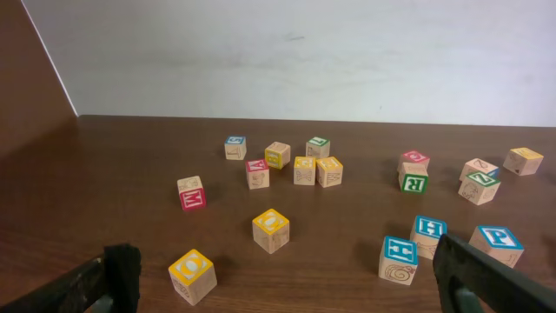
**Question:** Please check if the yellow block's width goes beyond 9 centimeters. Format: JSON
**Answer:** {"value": false}

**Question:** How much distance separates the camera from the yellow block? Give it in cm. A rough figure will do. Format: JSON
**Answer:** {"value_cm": 25}

